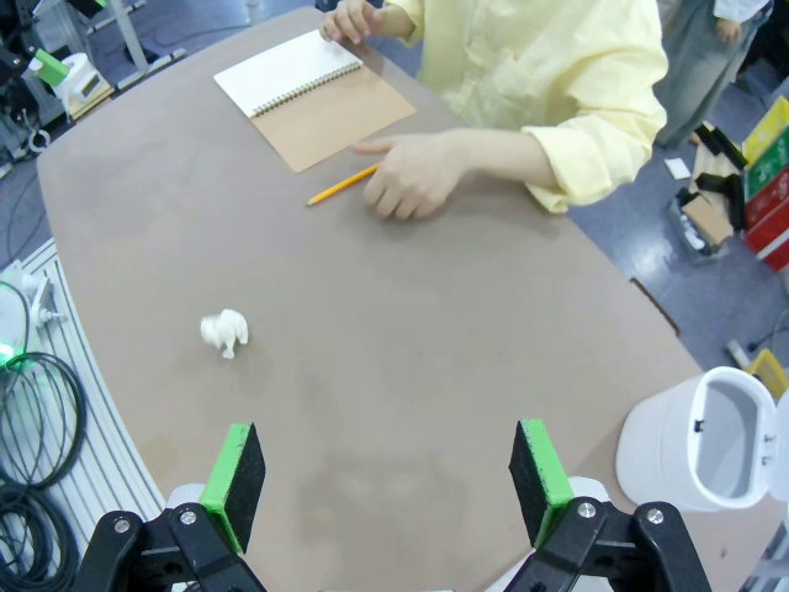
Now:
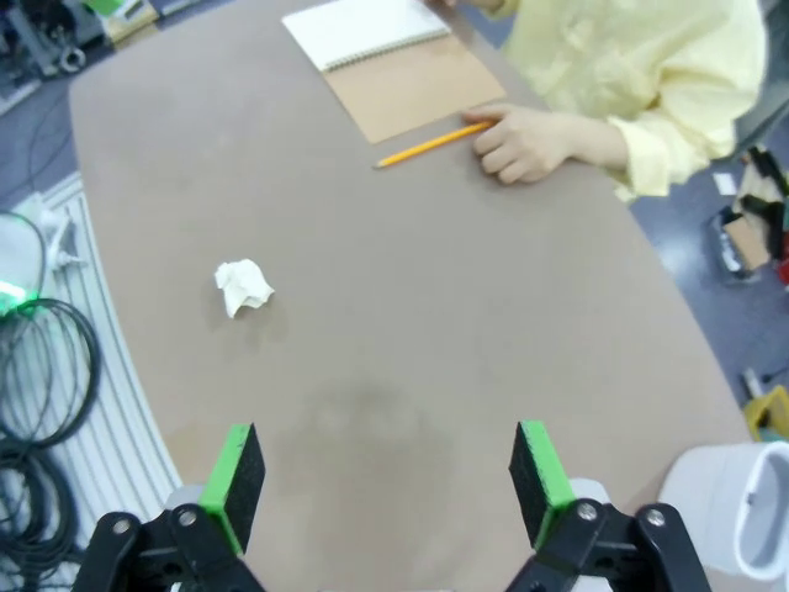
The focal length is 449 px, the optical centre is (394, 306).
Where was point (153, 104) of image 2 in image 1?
[109, 166]
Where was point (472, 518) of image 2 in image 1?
[426, 493]
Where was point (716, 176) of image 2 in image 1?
[668, 163]
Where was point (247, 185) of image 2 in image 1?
[193, 224]
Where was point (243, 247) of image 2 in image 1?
[194, 277]
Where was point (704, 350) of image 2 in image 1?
[642, 308]
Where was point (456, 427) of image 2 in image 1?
[398, 408]
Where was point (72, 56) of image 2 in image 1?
[37, 137]
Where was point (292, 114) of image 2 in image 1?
[227, 158]
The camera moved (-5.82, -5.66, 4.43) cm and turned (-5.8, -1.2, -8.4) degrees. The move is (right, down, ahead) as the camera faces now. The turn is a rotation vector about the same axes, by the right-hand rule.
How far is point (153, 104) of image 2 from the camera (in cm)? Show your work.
Match in image 1: (109, 166)
Lens distortion: too large to triangulate
Depth by eye ≈ 50.1 cm
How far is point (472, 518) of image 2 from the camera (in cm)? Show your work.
Match in image 1: (426, 493)
Lens distortion: too large to triangulate
Depth by eye ≈ 39.3 cm
